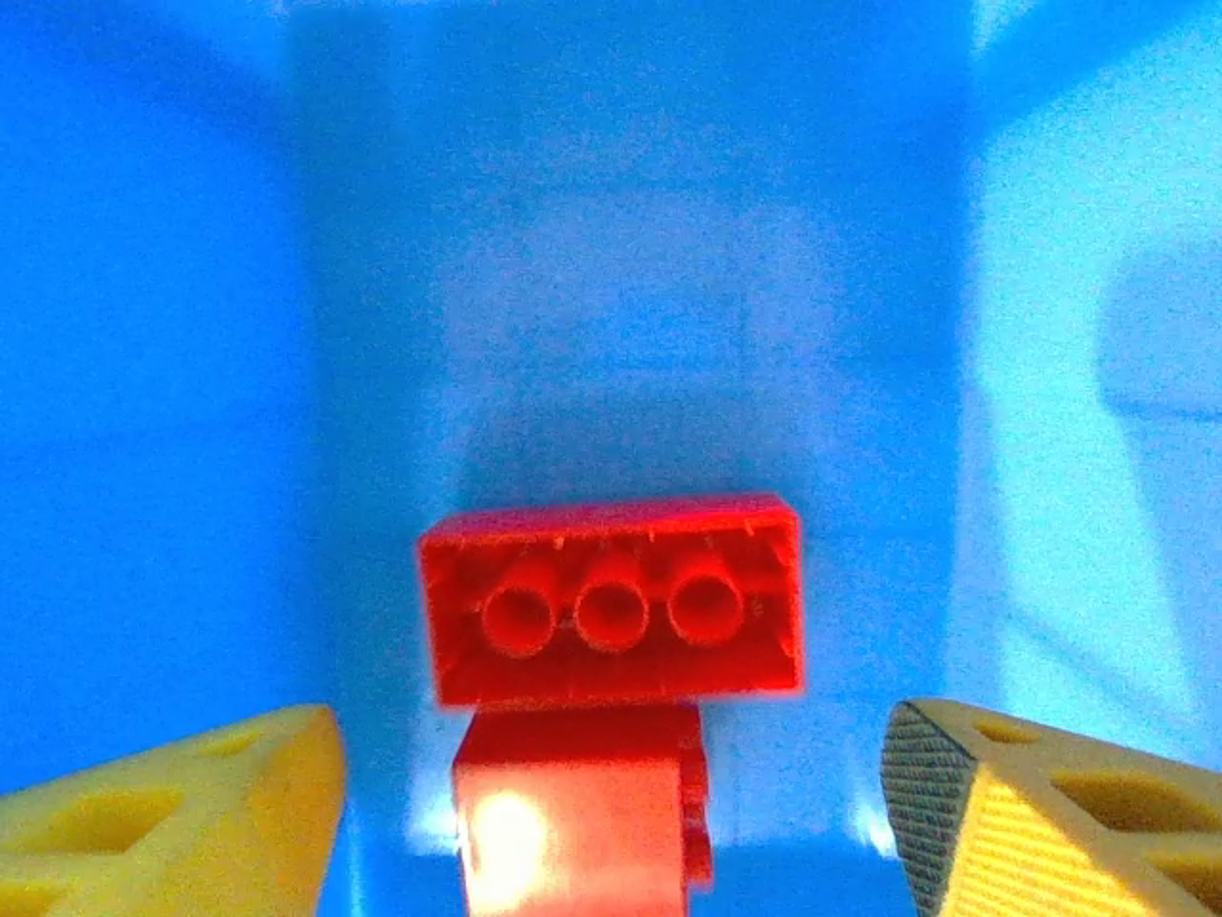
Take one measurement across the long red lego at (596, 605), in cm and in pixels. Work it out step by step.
Actual size ≈ 6.4 cm
Edges: (428, 616), (798, 592)
Size in the image = √((798 − 428)² + (616 − 592)²) = 371 px
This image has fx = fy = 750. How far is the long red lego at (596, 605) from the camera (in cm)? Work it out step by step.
Distance from the camera = focal length × actual size ÷ size in the image = 750 × 6.4 ÷ 371 = 12.9 cm
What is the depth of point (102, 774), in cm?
7.2
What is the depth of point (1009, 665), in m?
0.139
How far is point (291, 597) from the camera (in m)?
0.139
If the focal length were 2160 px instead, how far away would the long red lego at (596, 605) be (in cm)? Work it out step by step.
Distance from the camera = focal length × actual size ÷ size in the image = 2160 × 6.4 ÷ 371 = 37.3 cm
